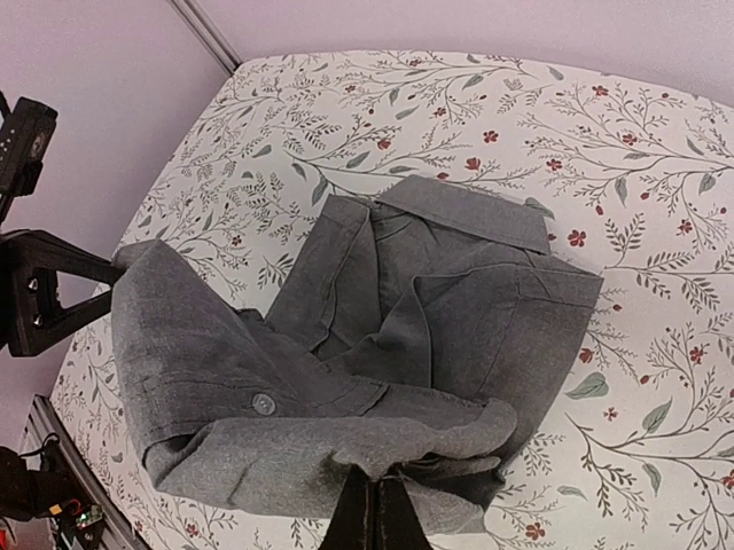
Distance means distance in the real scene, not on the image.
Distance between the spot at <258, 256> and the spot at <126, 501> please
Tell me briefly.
Looks like 342 millimetres.
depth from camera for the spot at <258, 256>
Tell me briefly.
Close to 416 millimetres.
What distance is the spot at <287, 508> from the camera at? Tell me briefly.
107 millimetres, roughly.
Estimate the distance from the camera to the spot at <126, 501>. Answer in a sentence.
It's about 348 millimetres away.
